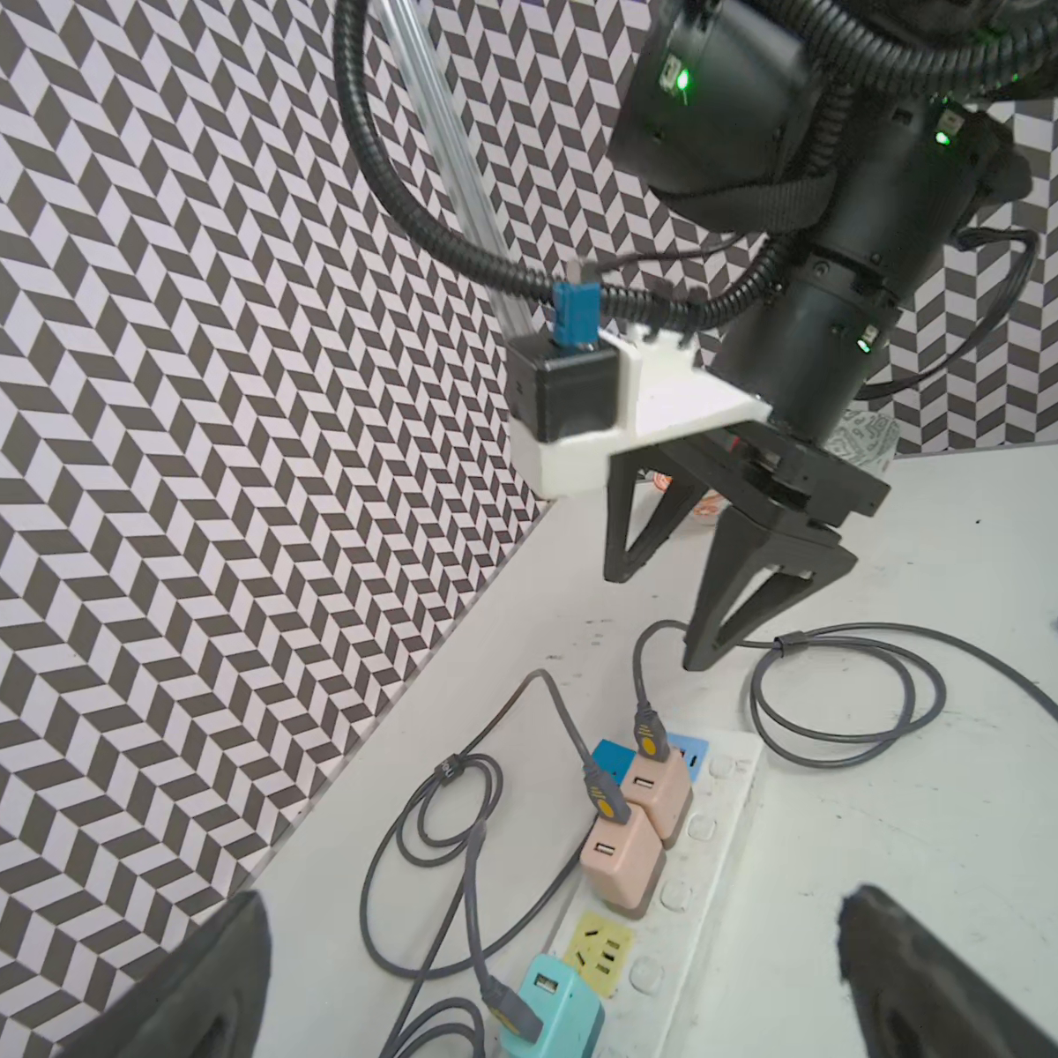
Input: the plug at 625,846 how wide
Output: 1.8 inches
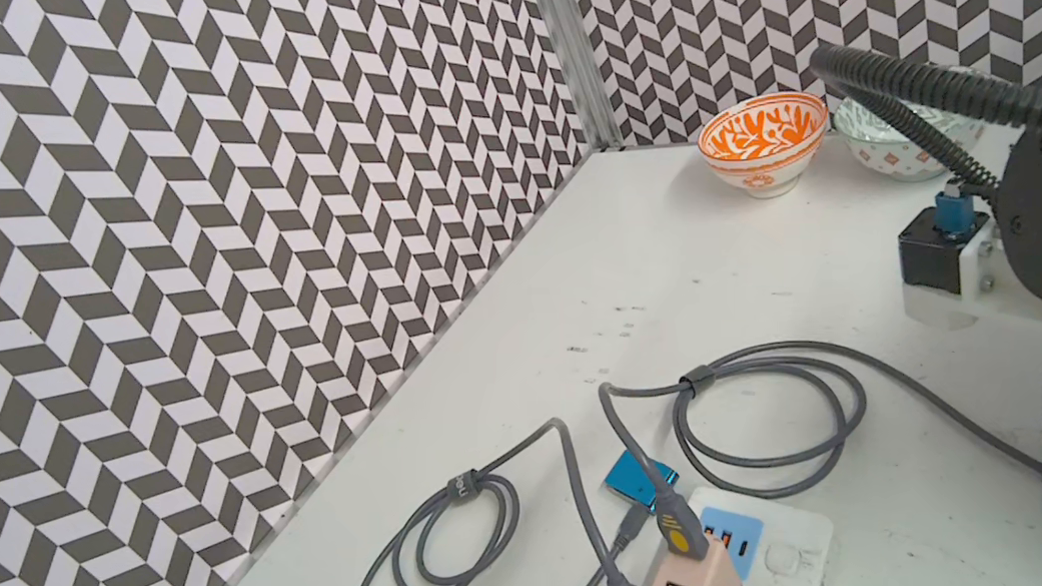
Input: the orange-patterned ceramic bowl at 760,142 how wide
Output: 4.2 inches
